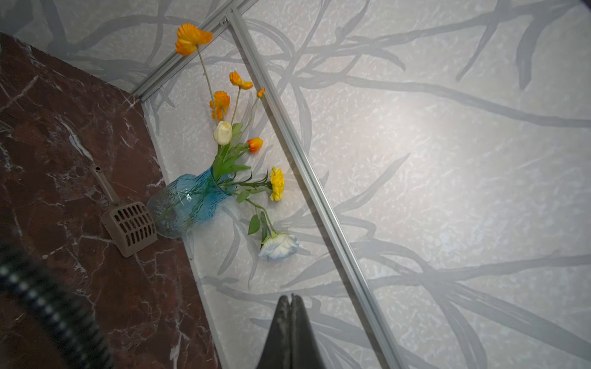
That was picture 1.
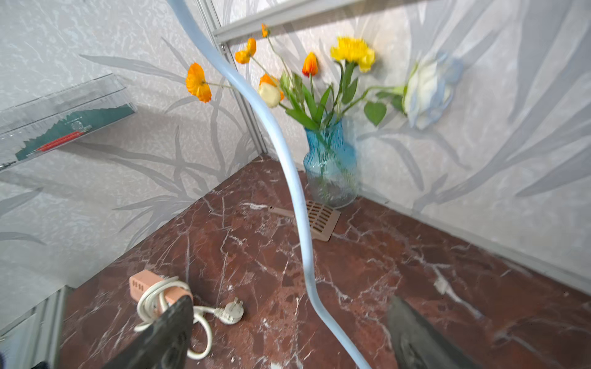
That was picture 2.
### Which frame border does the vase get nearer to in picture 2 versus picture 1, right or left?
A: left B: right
B: right

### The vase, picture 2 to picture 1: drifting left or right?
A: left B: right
A: left

